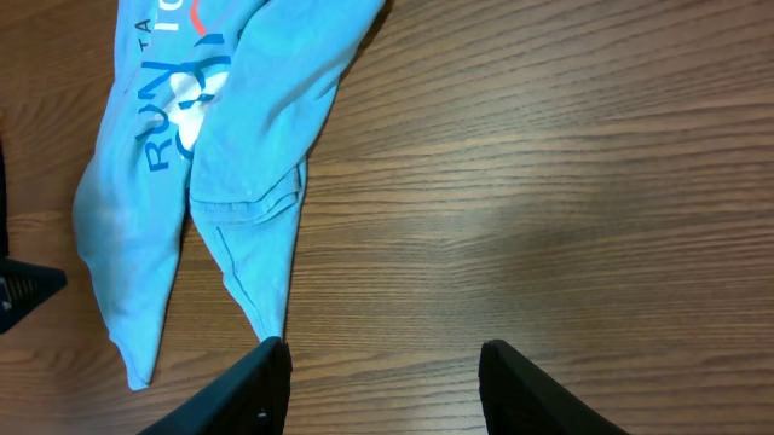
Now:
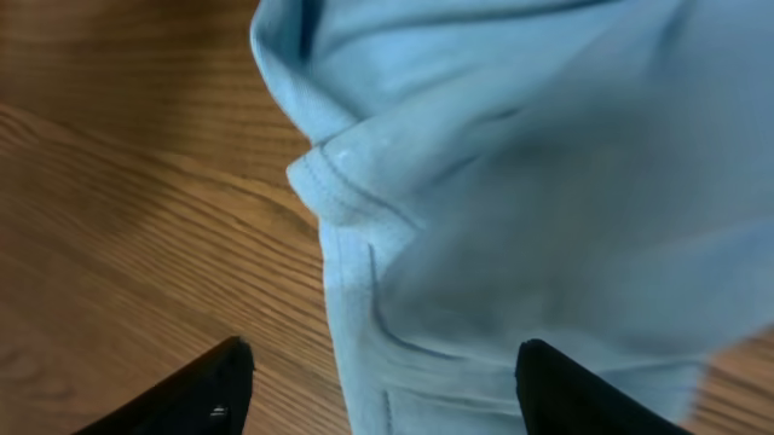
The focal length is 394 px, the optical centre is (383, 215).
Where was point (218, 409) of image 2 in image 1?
on the gripper
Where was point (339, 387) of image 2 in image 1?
[214, 261]
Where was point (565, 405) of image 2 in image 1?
on the gripper
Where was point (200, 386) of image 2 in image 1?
on the gripper
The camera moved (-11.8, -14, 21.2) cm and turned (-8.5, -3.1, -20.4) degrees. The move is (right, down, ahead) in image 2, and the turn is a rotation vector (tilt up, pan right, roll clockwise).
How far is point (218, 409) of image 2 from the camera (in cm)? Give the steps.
Match in image 1: it moves with the camera, so can't triangulate
Depth ≈ 7.8 cm
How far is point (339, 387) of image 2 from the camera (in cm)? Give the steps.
Match in image 1: (214, 261)
Lens distortion: small
Corrected for the turn = (214, 261) rotated by (8.5, 3.1, 20.4) degrees = (242, 146)
Shift in y = 146 - 387 = -241 px
Pixels from centre = 146 - 215 = -69 px
Depth = (focal length · move down - pixels from centre · move ahead) / shift = (394 · (-14) - (-69) · 21.2) / (-241) = (-5516 - (-1462.8)) / (-241) = -4053.2 / (-241) = 16.8 cm
